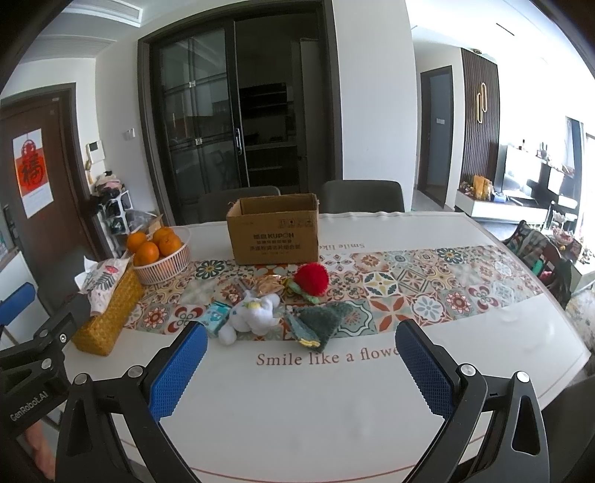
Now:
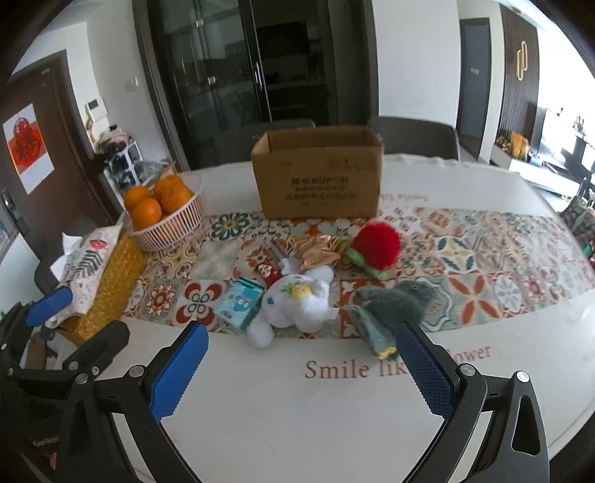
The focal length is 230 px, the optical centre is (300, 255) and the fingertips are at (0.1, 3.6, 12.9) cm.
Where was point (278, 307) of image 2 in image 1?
[239, 316]
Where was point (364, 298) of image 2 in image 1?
[297, 311]
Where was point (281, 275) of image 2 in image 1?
[243, 299]
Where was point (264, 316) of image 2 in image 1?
[230, 323]
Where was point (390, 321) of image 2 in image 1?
[315, 325]
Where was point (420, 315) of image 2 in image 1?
[336, 320]
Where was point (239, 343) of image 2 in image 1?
[213, 342]
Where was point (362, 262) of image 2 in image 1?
[298, 290]
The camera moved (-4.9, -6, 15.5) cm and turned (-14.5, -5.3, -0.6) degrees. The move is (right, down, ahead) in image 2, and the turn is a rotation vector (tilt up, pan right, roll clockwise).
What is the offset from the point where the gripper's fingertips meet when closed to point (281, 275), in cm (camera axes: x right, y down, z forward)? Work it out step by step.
In image 1: (243, 299)
Lens distortion: too large to triangulate
Estimated depth ≈ 35.9 cm
Right of the camera = (x - centre x) * depth / focal length = (281 - 300) * 35.9 / 230 = -3.0 cm
Down from the camera = (y - centre y) * depth / focal length = (275 - 255) * 35.9 / 230 = 3.1 cm
From the fingertips = (right, down, depth) - fingertips = (-3.0, 3.1, 35.9) - (0.1, 3.6, 12.9) = (-3.1, -0.5, 23.0) cm
If I closed now, would that point be between the fingertips? no
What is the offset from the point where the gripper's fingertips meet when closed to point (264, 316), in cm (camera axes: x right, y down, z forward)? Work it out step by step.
In image 1: (230, 323)
Lens distortion: too large to triangulate
Estimated depth ≈ 29.4 cm
Right of the camera ≈ -4.8 cm
Down from the camera ≈ 8.0 cm
From the fingertips = (right, down, depth) - fingertips = (-4.8, 8.0, 29.4) - (0.1, 3.6, 12.9) = (-4.9, 4.4, 16.5) cm
If I closed now, would that point be between the fingertips? no
